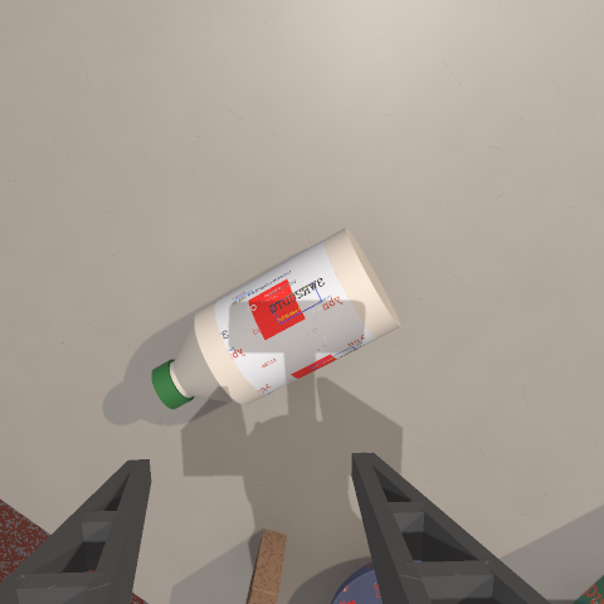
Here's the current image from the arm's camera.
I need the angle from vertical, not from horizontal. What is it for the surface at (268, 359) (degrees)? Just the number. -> 79
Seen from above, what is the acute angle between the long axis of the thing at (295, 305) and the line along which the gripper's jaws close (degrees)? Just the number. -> 30
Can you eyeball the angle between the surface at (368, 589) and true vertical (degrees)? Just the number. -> 90
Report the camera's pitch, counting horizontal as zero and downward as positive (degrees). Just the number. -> 74
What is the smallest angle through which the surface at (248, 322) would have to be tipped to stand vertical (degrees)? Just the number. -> 59
